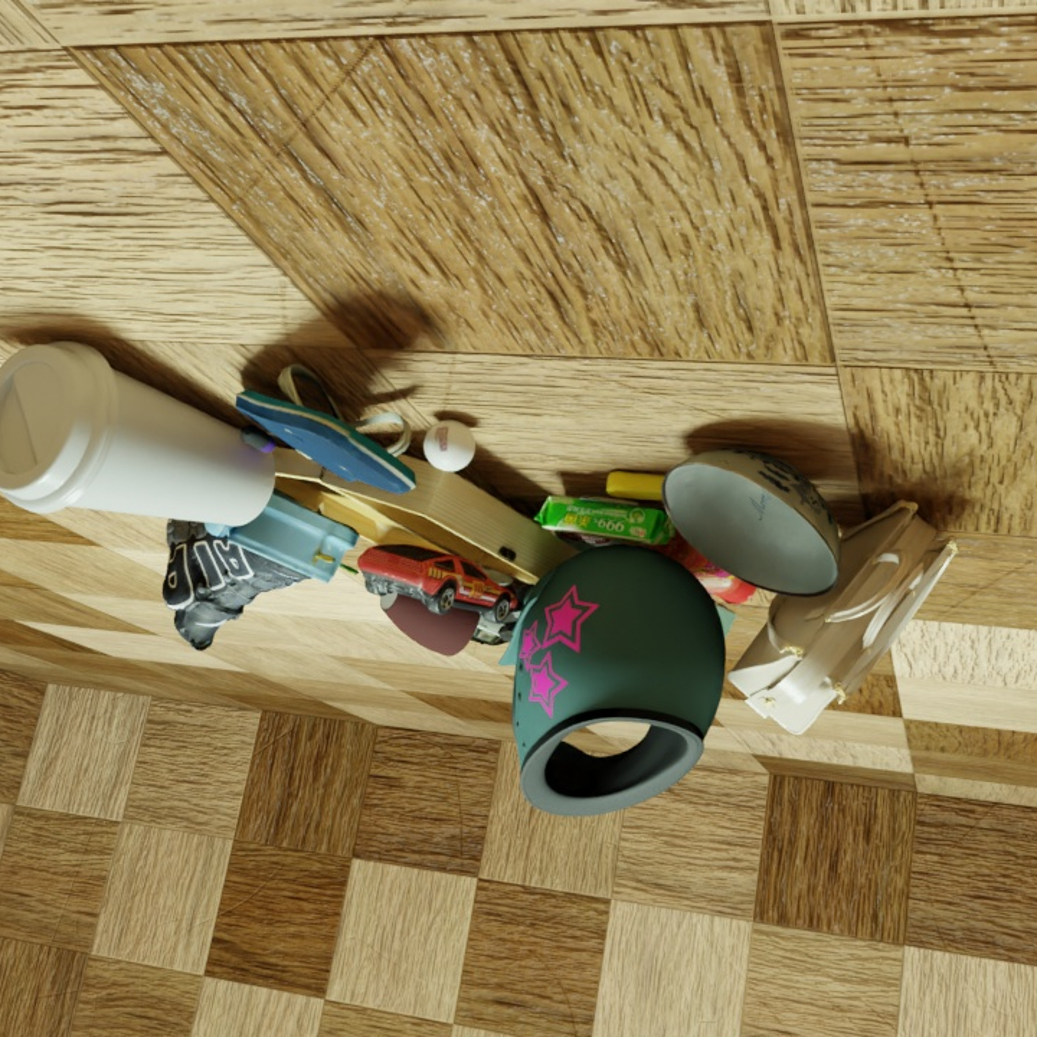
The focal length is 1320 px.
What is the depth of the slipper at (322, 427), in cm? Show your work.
Opposite edges: (237, 394), (415, 486)
Real size parallel to the image plane ≈ 14.7 cm
Size in pixels = √((415 - 237)² + (486 - 394)²) = 200 px
Distance from the camera = focal length · real size / size in pixels = 1320 · 14.7 / 200 = 97.0 cm
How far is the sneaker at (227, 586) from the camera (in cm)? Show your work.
Opposite edges: (163, 577), (306, 577)
Real size parallel to the image plane ≈ 14.8 cm
Size in pixels = 306 - 163 = 143 px
Distance from the camera = focal length · real size / size in pixels = 1320 · 14.8 / 143 = 136.6 cm
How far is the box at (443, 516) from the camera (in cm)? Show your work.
Opposite edges: (274, 464), (576, 549)
Real size parallel to the image plane ≈ 28.9 cm
Size in pixels = √((576 - 274)² + (549 - 464)²) = 314 px
Distance from the camera = focal length · real size / size in pixels = 1320 · 28.9 / 314 = 121.5 cm
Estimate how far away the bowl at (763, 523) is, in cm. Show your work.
Opposite edges: (667, 472), (839, 564)
Real size parallel to the image plane ≈ 14.8 cm
Size in pixels = √((839 - 667)² + (564 - 472)²) = 195 px
Distance from the camera = focal length · real size / size in pixels = 1320 · 14.8 / 195 = 100.2 cm
